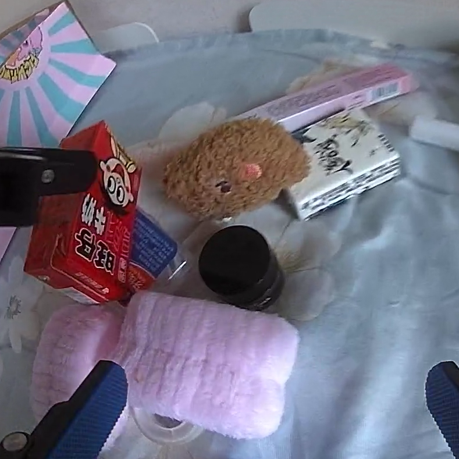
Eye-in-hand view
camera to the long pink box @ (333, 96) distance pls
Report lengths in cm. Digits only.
20.0

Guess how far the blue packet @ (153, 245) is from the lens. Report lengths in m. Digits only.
0.181

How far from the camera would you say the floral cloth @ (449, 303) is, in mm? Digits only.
159

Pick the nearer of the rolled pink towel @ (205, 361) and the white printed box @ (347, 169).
rolled pink towel

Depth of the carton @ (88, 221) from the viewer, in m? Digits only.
0.146

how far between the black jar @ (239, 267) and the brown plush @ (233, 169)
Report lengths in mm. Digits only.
44

